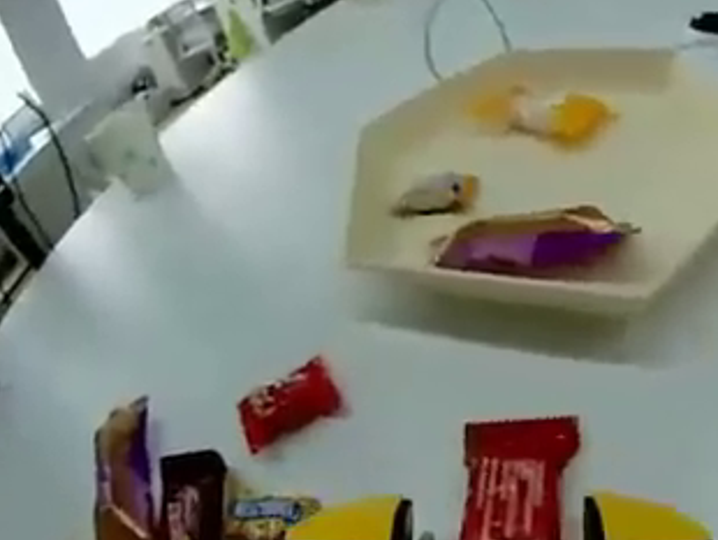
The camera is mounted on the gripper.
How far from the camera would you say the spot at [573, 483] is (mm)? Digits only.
127
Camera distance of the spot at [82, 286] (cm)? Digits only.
38.7
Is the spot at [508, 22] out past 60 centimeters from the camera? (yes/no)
no
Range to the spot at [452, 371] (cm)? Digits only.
17.5
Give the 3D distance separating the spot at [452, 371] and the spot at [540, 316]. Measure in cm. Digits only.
4.0
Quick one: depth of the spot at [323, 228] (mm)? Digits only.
279
